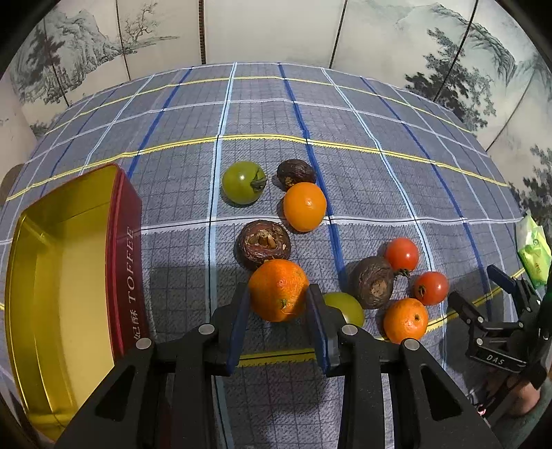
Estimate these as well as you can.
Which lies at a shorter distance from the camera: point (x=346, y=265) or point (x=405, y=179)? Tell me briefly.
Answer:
Between point (x=346, y=265) and point (x=405, y=179), the one that comes first in depth is point (x=346, y=265).
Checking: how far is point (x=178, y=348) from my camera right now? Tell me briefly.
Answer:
The estimated depth of point (x=178, y=348) from the camera is 0.066m.
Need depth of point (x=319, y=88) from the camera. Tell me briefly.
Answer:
Looking through the camera, point (x=319, y=88) is about 0.324m away.
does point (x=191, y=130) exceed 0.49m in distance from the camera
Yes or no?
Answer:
no
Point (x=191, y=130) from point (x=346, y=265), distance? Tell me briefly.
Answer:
Point (x=346, y=265) lies at a distance from point (x=191, y=130) of about 0.237m.
